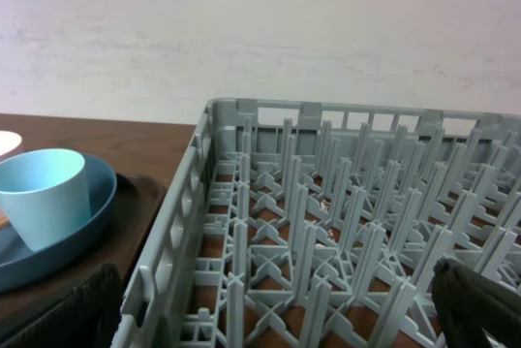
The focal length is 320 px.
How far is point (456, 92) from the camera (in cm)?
57.4
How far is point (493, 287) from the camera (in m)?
0.073
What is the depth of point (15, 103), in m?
0.592
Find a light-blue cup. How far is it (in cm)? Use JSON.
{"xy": [33, 206], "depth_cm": 26.3}
